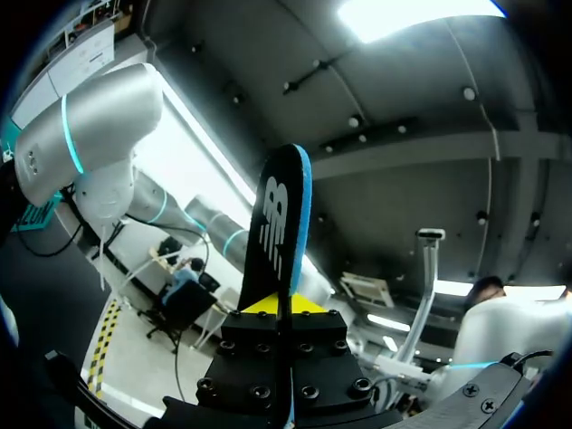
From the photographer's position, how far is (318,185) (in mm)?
3156

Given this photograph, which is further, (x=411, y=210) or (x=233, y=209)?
(x=233, y=209)

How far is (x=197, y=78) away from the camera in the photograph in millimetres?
2457

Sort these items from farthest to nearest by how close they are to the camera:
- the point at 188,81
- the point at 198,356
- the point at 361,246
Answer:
the point at 361,246 > the point at 188,81 > the point at 198,356

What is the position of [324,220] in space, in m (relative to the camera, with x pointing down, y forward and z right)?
(0.112, 3.637, 0.741)

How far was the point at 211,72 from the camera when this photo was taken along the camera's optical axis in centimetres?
255.7

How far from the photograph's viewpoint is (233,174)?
291.6 centimetres

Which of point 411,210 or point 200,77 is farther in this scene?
point 200,77

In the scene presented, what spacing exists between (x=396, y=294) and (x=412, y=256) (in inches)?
48.18

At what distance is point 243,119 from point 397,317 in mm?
5572

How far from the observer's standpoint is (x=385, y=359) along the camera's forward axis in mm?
434

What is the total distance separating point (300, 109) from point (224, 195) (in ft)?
6.169

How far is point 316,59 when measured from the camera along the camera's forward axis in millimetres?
1676

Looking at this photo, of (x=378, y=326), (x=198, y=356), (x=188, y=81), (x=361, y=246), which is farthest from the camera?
(x=378, y=326)

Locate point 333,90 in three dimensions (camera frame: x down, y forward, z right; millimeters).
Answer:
(-1479, 1890, 563)

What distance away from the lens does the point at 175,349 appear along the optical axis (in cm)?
154.4

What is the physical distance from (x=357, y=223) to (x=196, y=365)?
10.549 feet

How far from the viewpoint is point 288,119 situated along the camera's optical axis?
103.09 inches

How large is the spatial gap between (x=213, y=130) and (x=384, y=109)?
2.441 metres

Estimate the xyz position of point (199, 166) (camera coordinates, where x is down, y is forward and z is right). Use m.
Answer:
(-0.816, 2.895, -1.439)

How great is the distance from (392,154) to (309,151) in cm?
141.4

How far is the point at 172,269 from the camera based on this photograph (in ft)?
7.570

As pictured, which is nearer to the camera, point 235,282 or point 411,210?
point 411,210
